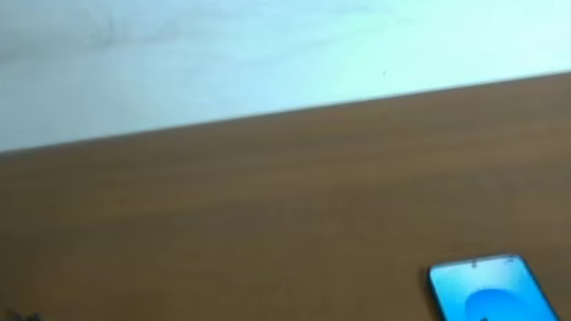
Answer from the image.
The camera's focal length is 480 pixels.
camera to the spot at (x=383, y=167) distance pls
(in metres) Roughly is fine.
0.50 m
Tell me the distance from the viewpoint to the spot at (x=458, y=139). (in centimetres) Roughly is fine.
52 cm
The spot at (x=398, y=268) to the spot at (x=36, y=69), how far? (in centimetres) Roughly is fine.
45 cm
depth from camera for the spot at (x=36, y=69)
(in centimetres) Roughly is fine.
55 cm
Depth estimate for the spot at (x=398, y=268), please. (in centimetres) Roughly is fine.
39 cm
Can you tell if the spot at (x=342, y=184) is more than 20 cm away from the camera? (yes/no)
yes
